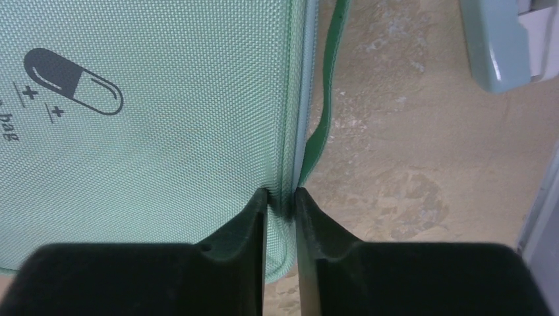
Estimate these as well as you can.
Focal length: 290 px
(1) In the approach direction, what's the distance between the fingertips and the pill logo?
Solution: Roughly 2.6cm ahead of the tips.
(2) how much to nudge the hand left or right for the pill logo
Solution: Approximately 9.8cm left.
